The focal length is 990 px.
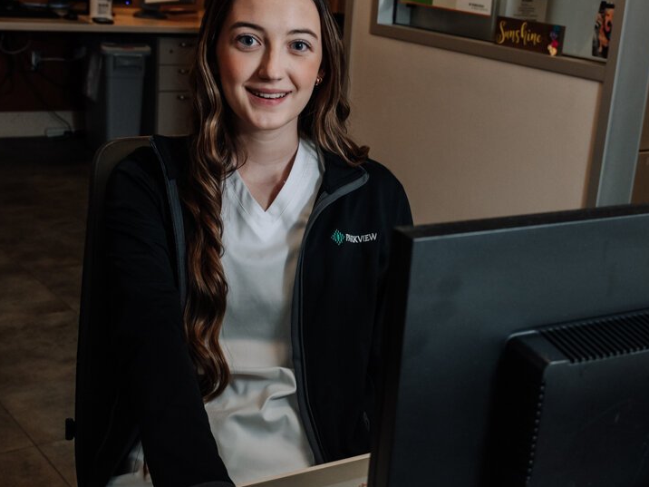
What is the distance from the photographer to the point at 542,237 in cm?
63

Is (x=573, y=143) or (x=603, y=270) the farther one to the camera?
(x=573, y=143)

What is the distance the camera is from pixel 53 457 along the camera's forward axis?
2.79 metres

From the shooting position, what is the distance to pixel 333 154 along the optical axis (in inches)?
58.0

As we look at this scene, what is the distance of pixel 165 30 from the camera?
588 centimetres

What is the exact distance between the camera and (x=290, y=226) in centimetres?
142

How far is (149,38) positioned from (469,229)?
5684mm

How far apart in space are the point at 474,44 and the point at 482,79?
110mm

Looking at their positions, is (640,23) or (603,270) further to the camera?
(640,23)

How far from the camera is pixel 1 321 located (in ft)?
12.0

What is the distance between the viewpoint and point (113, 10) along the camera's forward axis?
653cm

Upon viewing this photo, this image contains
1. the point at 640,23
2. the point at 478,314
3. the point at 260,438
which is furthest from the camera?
the point at 640,23

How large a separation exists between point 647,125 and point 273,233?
2.59 metres

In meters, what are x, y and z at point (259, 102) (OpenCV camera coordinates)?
(-0.09, -0.20, 1.39)

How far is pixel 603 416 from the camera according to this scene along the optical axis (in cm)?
68

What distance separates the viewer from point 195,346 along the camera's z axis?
1.37 metres

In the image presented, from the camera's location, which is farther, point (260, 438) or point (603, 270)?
point (260, 438)

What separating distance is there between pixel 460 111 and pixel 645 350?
7.70 ft

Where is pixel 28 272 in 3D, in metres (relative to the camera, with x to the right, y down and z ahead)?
(-1.18, 0.11, 4.15)

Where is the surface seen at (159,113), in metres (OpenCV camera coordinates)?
(-0.97, -0.77, 6.01)

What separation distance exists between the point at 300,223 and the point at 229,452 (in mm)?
327

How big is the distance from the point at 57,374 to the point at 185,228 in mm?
2050

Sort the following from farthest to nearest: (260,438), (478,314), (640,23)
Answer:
1. (640,23)
2. (260,438)
3. (478,314)
